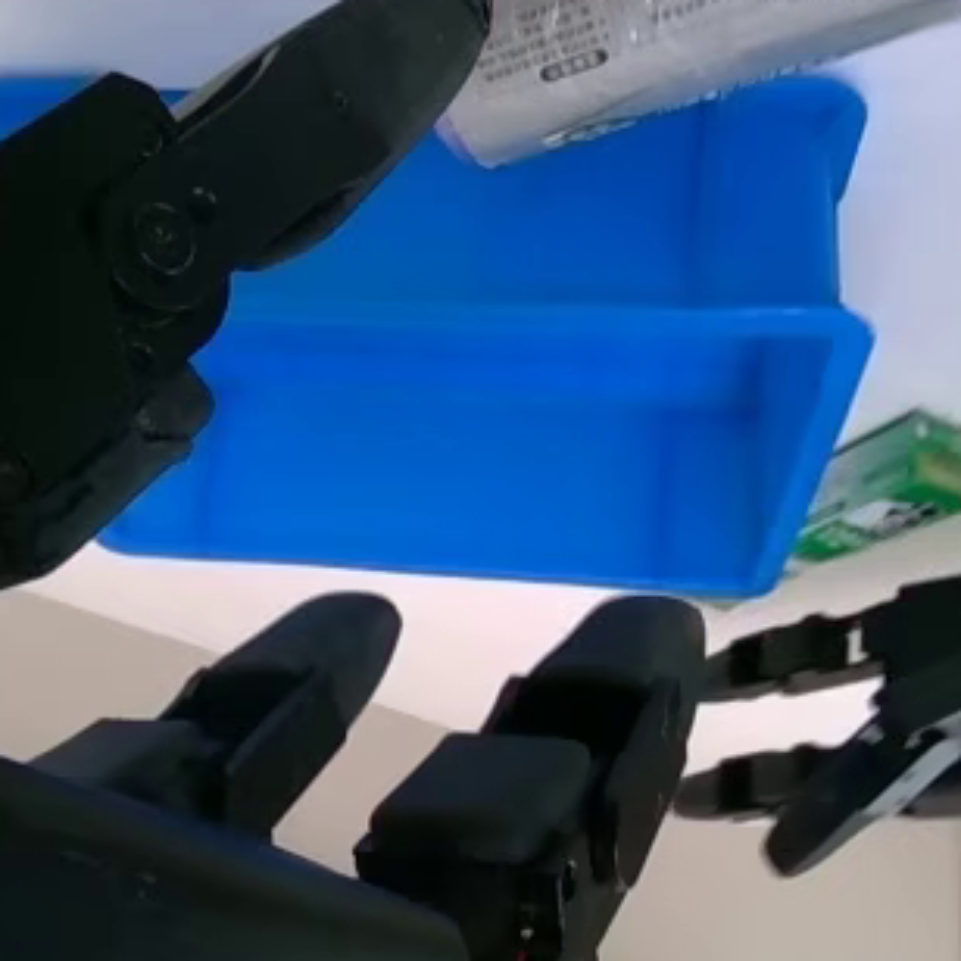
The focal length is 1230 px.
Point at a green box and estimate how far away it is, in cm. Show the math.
Pixel: (915, 469)
Endpoints: (864, 437), (901, 533)
Span in pixels = sqrt((901 - 864)^2 + (533 - 437)^2) = 103 px
Physical span ≈ 3.8 cm
Distance = focal length * physical span / span in pixels = 1230 * 3.8 / 103 = 45.4 cm
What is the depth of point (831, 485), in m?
0.454
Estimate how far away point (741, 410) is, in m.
0.433
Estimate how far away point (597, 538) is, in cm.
43.3
